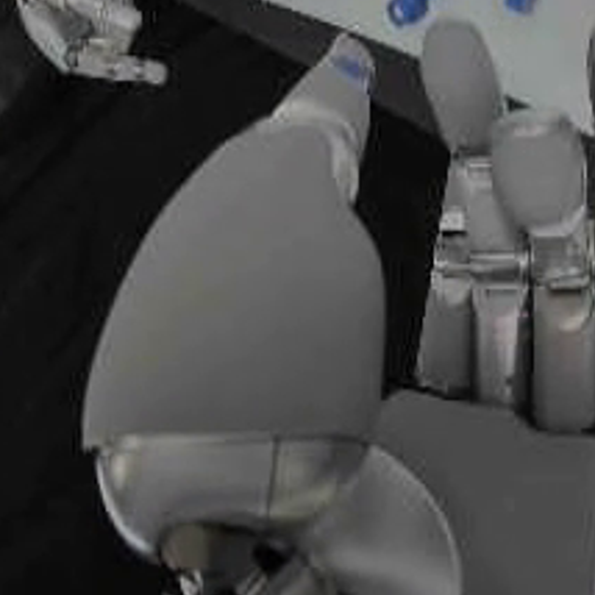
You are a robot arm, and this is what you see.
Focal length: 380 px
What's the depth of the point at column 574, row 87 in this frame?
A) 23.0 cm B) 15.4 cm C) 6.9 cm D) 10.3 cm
B)
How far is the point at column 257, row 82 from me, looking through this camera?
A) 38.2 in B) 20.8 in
A)
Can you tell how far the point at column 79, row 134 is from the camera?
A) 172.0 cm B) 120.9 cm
B)
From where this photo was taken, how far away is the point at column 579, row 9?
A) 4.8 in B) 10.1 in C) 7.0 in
A)
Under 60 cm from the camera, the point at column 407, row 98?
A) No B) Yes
B)
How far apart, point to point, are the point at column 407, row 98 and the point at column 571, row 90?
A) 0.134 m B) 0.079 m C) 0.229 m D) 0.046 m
A)
